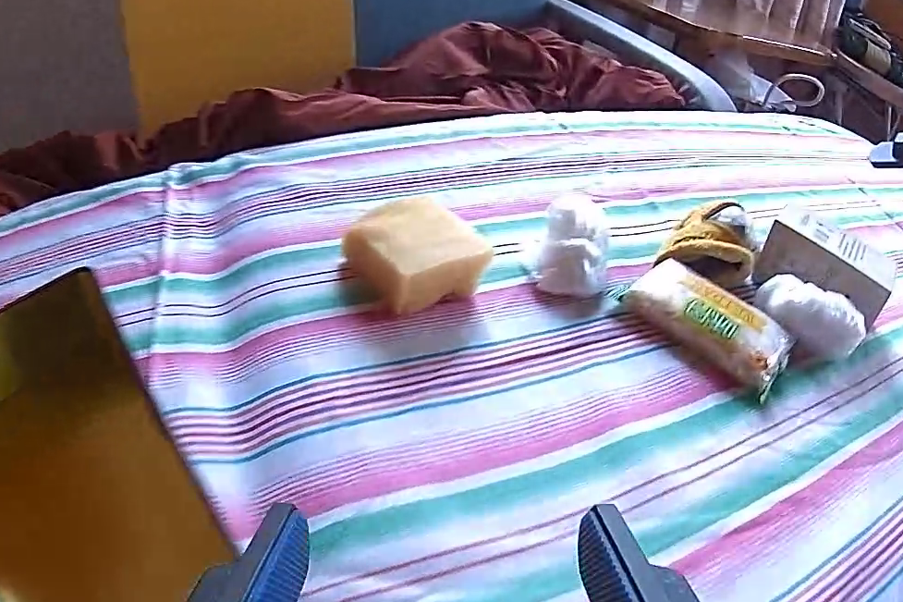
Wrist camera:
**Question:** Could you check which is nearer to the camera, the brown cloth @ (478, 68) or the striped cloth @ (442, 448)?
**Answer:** The striped cloth is closer.

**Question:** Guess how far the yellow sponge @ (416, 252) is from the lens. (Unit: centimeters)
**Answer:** 28.9 cm from the camera.

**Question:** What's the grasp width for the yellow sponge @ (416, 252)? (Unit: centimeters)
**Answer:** Looks like 6.9 cm.

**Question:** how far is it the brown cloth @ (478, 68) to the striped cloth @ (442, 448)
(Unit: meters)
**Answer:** 0.510 m or so.

